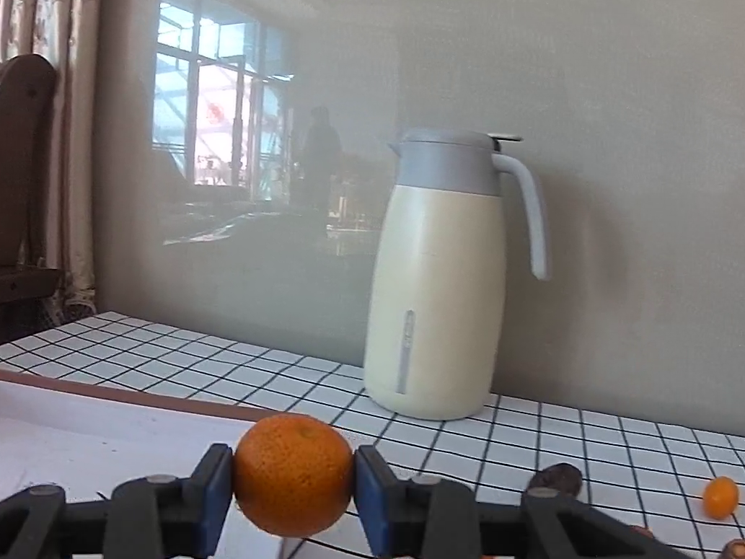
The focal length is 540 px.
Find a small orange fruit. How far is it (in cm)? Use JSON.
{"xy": [292, 463], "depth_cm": 13.0}
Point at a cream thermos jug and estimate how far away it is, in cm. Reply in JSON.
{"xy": [441, 265], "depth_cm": 46.1}
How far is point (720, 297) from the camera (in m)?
0.458
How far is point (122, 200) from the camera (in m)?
0.781
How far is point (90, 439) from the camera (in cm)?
41.2
